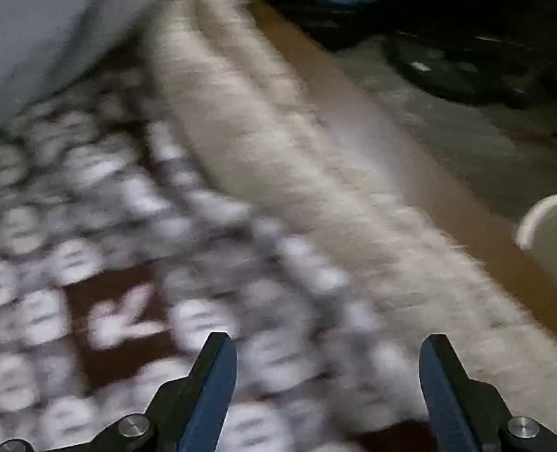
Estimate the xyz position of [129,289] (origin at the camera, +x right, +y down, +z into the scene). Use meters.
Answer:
(-0.071, 0.029, 0.195)

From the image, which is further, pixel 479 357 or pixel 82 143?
pixel 82 143

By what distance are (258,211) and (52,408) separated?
0.126m

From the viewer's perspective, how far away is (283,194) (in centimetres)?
17.6

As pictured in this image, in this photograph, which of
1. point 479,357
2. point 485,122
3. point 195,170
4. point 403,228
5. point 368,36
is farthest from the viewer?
point 368,36

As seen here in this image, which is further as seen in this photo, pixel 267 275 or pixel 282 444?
pixel 267 275

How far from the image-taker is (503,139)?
979mm

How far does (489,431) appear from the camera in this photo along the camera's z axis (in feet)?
0.232

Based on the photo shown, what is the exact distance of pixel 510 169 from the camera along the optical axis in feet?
3.003

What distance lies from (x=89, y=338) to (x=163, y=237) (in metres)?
0.058

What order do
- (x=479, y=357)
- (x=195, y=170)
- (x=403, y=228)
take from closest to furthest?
(x=479, y=357) < (x=403, y=228) < (x=195, y=170)

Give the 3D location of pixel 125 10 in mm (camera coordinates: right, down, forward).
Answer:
(-84, -115, 202)

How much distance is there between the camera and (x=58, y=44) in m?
0.199

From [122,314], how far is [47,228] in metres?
0.069

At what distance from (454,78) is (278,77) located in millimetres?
1004

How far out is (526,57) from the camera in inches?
43.63

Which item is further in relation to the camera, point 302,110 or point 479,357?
point 302,110

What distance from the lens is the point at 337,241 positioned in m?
0.167

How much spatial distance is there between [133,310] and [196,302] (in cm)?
3.0

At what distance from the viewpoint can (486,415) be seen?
7.6 cm

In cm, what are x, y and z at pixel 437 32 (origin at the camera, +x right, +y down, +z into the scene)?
(45.8, -58.1, 113.5)

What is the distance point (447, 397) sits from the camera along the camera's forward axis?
8.7 cm

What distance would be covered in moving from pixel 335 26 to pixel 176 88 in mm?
938
